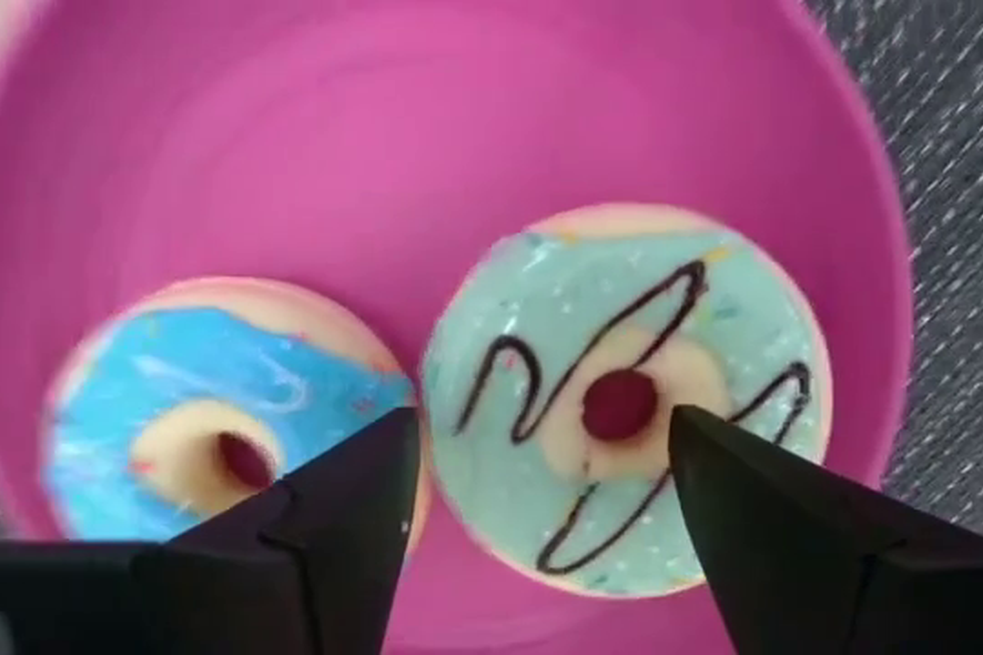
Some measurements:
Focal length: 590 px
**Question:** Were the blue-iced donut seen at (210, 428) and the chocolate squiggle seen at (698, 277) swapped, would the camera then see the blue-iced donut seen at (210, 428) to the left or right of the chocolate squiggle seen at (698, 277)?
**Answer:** right

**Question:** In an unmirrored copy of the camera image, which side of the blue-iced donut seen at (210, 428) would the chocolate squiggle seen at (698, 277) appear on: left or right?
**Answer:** right

